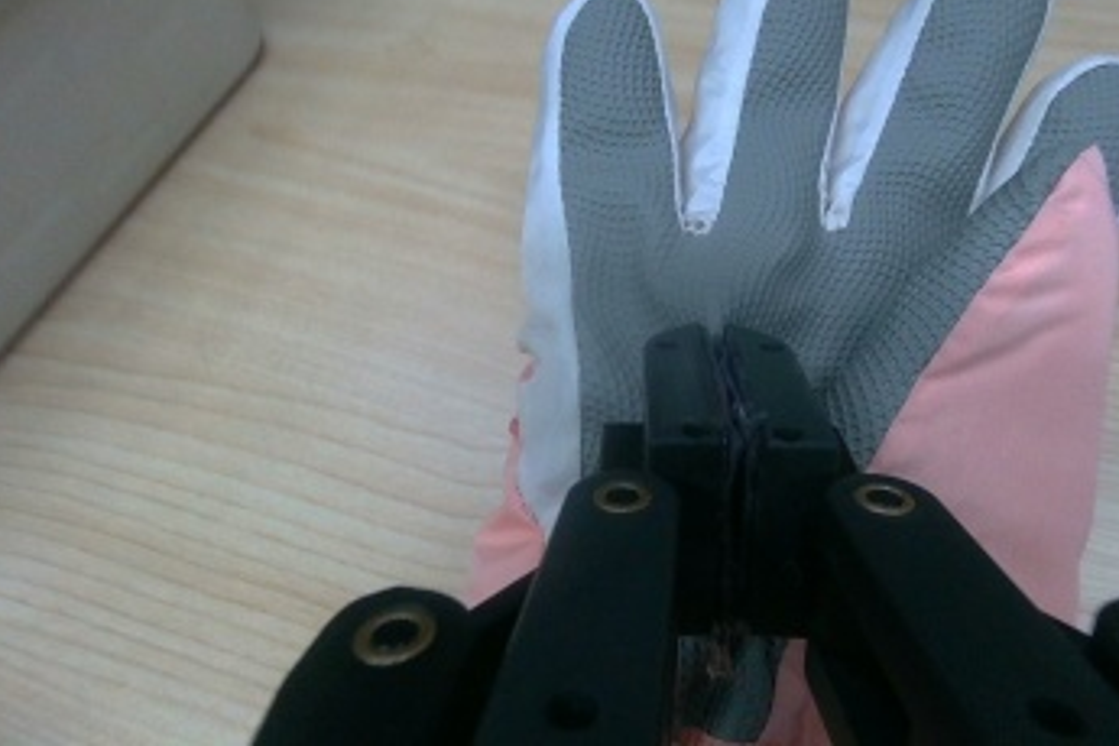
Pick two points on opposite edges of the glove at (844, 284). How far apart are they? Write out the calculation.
Real size ≈ 10.1 cm
Edges: (522, 272), (1115, 295)
Apparent size = sqrt((1115 - 522)^2 + (295 - 272)^2) = 593 px
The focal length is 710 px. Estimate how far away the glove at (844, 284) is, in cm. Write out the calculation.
Depth = focal length * real size / apparent size = 710 * 10.1 / 593 = 12.1 cm
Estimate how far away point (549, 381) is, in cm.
12.7
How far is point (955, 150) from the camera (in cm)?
12.9
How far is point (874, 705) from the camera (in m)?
0.065
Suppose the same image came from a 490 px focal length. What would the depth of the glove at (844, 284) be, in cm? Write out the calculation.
Depth = focal length * real size / apparent size = 490 * 10.1 / 593 = 8.3 cm
